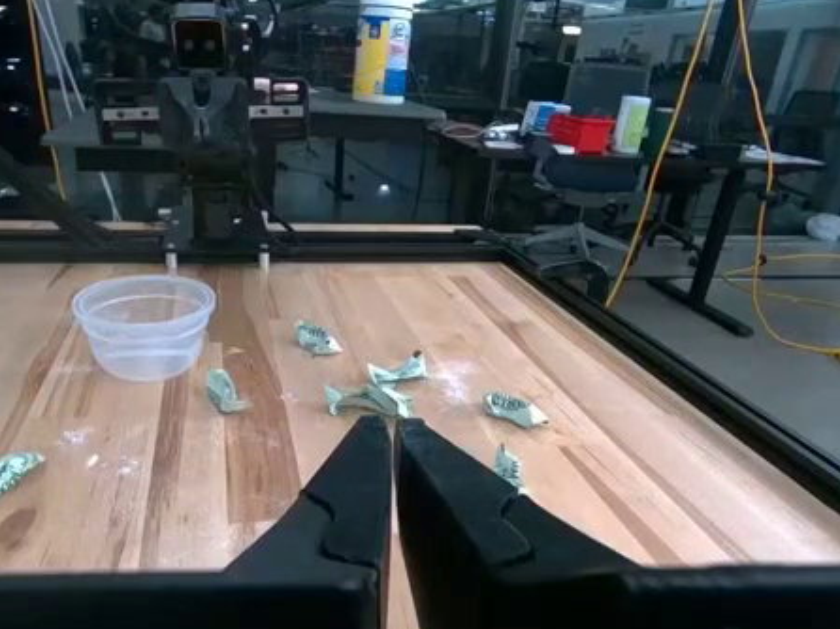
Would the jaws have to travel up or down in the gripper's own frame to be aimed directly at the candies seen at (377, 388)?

Down.

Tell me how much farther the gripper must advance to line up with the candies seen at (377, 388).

~12.3 inches.

